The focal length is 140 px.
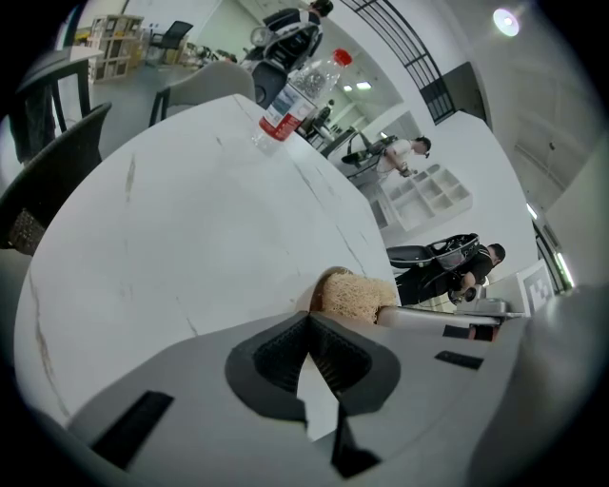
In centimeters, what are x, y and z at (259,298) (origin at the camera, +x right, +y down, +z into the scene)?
(-4.7, 5.6, 13.4)

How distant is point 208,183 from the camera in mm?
144

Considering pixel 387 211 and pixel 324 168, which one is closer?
pixel 324 168

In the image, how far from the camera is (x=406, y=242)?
1989 millimetres

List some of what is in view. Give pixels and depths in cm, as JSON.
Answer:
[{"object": "sponge", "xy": [353, 295], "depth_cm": 12.5}]

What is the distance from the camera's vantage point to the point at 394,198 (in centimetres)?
236.6

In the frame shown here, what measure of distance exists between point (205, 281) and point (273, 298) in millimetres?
69

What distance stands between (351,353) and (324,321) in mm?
29

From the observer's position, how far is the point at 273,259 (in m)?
0.166

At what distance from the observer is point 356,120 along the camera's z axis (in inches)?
136.23

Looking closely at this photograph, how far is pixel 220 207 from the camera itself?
0.144 meters

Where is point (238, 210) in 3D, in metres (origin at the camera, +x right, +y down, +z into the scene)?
(-0.081, -0.038, 0.160)

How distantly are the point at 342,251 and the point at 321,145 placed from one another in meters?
3.561

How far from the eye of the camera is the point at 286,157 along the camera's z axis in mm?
303

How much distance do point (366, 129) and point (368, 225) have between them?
343.2 cm

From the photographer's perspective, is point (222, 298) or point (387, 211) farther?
point (387, 211)

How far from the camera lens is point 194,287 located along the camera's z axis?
98 mm

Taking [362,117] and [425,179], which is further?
[362,117]
